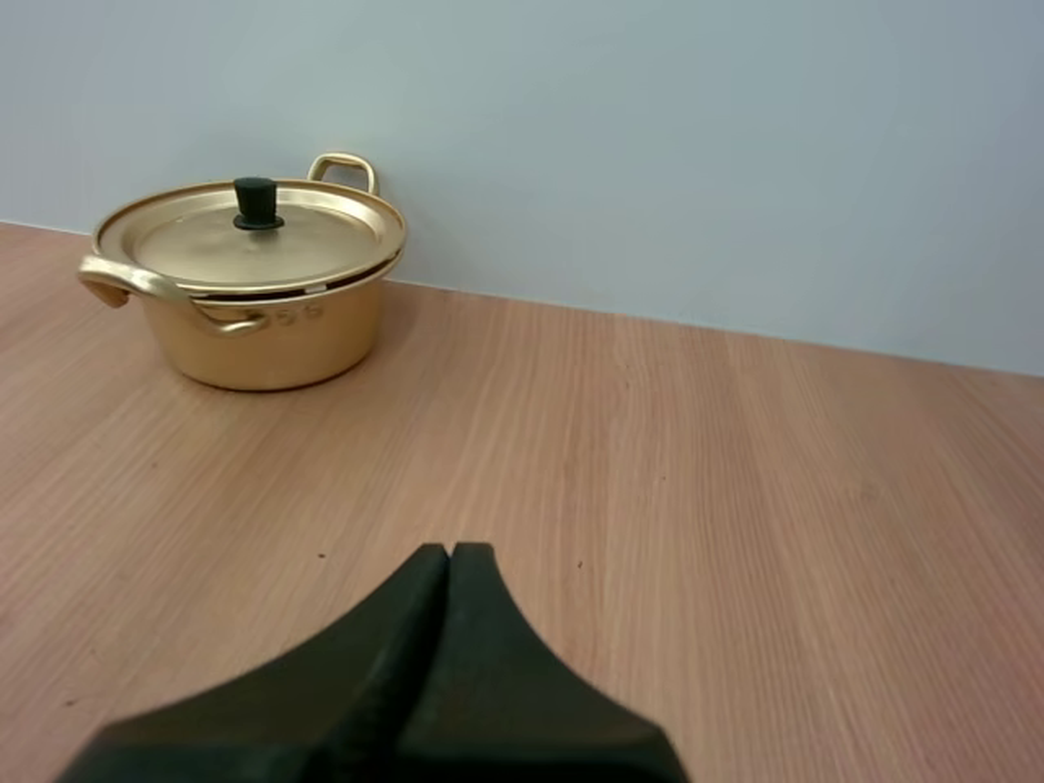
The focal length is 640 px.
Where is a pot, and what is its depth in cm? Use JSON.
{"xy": [253, 317], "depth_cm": 31.9}
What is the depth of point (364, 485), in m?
0.309
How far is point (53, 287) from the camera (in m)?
0.435
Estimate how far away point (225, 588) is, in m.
0.253
